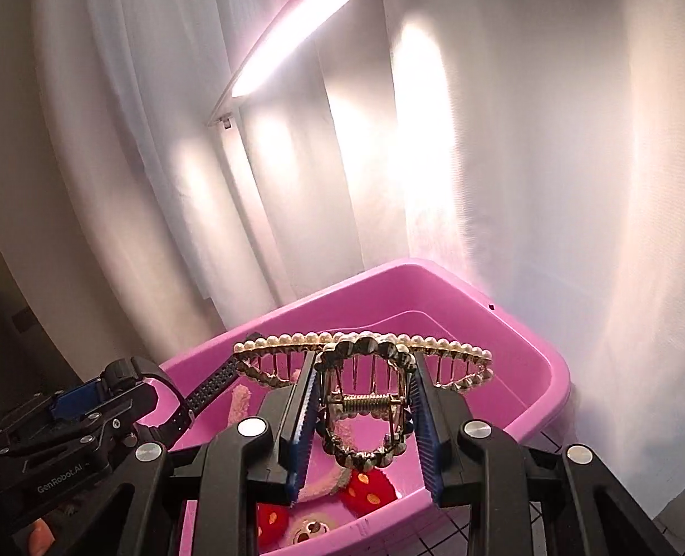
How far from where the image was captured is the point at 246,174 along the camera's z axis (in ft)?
1.518

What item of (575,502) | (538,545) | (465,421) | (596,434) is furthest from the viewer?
(596,434)

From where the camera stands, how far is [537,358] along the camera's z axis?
0.756ft

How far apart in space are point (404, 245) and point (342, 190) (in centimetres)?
13.6

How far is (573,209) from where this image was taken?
233 millimetres

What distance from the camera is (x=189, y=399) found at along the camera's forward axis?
220 mm

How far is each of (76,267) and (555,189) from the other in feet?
2.173

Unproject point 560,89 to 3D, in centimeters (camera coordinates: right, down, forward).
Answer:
(16.2, -14.5, 19.0)

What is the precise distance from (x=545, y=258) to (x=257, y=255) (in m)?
0.420

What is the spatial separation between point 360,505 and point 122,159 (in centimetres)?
56.0

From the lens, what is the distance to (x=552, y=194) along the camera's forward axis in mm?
248

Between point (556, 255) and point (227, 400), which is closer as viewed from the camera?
point (556, 255)

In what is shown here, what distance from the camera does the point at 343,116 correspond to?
1.244 ft

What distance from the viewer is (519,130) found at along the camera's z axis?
0.755ft

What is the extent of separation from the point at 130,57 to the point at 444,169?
47.1 cm

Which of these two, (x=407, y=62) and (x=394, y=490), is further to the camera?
(x=394, y=490)

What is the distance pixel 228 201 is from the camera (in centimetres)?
49.2

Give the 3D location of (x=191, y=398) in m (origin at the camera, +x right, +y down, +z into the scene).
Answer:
(-0.111, 0.087, 0.222)

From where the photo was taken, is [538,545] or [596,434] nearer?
[538,545]

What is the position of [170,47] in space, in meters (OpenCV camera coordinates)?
(-0.249, -0.325, 0.356)

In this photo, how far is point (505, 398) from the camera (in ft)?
0.943

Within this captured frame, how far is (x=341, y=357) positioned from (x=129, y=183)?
19.21 inches

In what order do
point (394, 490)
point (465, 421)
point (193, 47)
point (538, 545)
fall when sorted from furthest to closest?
point (193, 47)
point (394, 490)
point (538, 545)
point (465, 421)
